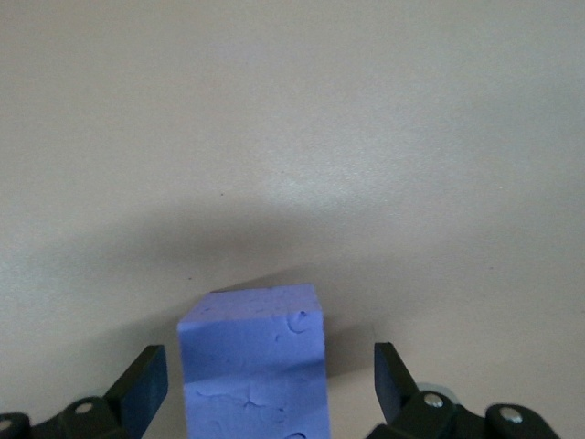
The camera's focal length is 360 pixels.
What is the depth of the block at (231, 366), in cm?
16.0
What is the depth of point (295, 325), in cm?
15.7
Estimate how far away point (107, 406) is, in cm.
10.6
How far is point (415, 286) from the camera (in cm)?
21.3
